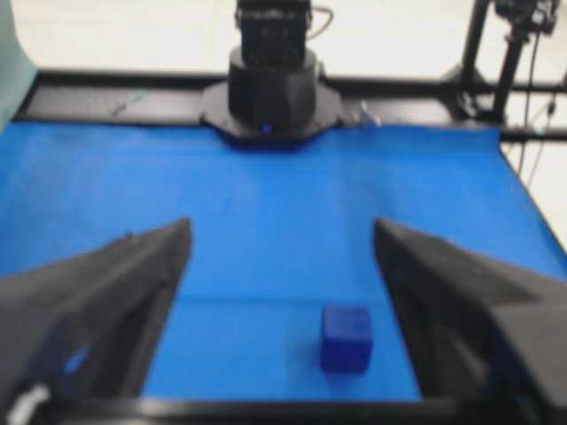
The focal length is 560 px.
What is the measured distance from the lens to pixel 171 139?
760mm

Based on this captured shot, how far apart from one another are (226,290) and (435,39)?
2.574m

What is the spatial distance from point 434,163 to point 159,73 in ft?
1.512

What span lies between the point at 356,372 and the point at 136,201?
0.328 meters

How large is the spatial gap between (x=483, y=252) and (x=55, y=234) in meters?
0.453

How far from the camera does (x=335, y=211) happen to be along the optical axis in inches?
25.43

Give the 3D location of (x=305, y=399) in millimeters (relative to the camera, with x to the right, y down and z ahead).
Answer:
(25, 150, 441)

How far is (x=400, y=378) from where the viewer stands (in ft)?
1.508

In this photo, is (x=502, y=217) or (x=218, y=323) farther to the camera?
(x=502, y=217)

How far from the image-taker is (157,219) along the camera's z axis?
0.625 metres

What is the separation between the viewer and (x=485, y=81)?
2.994ft

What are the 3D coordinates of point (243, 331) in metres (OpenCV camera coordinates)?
(-0.027, 0.109, 0.497)

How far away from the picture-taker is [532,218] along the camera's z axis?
0.643 m

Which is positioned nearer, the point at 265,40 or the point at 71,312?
the point at 71,312

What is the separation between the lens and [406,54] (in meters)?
2.608

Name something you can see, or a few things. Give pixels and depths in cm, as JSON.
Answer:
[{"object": "block", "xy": [345, 340], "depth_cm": 44.1}]

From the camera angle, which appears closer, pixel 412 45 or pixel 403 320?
pixel 403 320

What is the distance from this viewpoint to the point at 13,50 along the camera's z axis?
2.717 ft
